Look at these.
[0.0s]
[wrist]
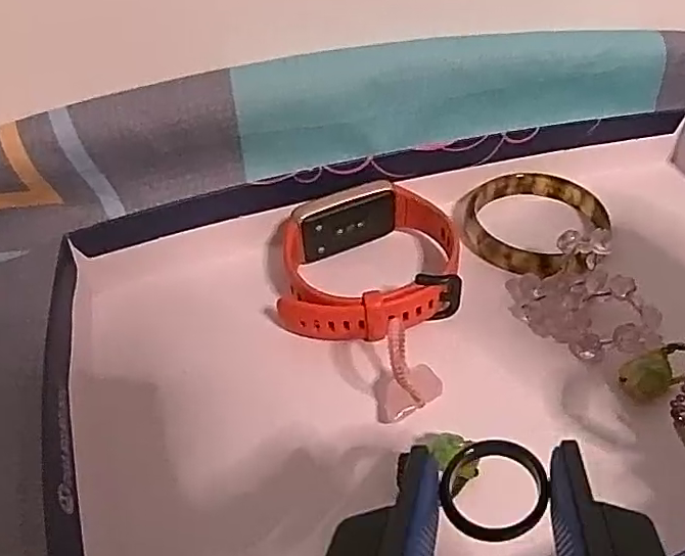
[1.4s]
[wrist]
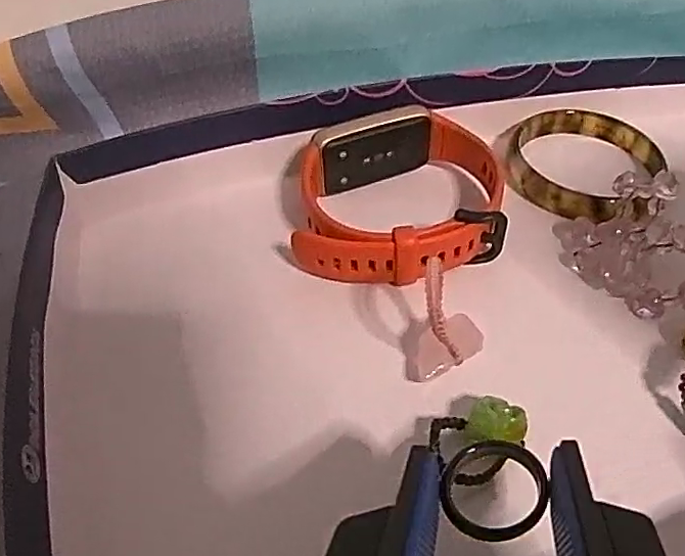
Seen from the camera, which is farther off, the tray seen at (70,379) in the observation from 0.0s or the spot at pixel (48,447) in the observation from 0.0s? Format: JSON {"answer": "tray seen at (70,379) in the observation from 0.0s"}
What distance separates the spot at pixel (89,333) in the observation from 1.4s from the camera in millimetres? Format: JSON {"answer_mm": 183}
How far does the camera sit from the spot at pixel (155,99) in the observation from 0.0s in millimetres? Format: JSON {"answer_mm": 293}
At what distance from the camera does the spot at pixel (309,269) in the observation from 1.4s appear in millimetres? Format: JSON {"answer_mm": 191}
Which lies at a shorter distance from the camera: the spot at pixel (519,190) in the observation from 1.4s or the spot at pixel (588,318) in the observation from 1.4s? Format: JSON {"answer": "spot at pixel (588,318) in the observation from 1.4s"}
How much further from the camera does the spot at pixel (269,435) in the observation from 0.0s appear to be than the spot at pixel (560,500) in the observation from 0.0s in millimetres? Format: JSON {"answer_mm": 97}
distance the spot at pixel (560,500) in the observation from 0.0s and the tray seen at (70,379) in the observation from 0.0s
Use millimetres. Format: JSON {"answer_mm": 162}
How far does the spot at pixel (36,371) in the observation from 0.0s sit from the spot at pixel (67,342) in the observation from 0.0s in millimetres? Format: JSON {"answer_mm": 31}
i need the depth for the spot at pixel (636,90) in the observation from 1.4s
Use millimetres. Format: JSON {"answer_mm": 237}
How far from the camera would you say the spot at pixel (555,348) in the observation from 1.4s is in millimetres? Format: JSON {"answer_mm": 168}
